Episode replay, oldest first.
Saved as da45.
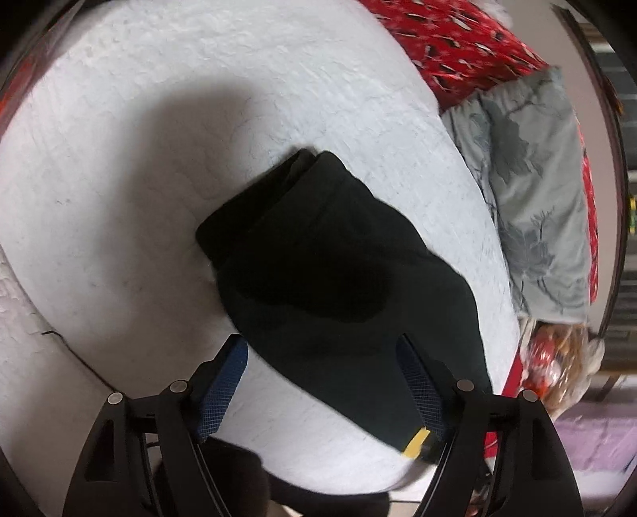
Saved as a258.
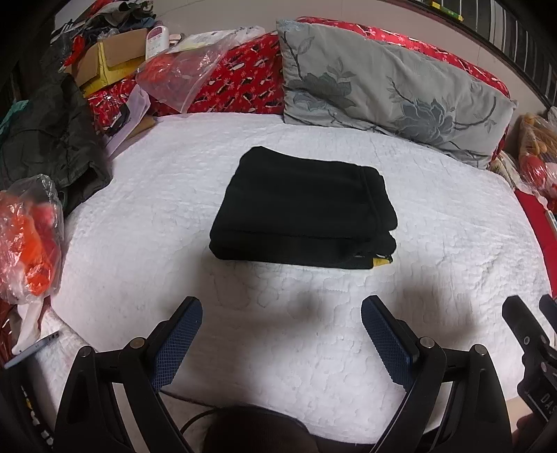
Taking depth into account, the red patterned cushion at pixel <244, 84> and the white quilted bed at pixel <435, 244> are 0.623 m apart.
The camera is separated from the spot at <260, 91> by 0.528 m.
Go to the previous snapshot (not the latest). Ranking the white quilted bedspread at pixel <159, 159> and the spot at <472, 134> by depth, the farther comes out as the spot at <472, 134>.
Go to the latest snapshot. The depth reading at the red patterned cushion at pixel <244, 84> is 0.517 m.
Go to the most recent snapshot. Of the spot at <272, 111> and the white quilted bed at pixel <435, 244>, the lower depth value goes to the white quilted bed at pixel <435, 244>.
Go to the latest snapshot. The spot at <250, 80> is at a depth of 0.505 m.
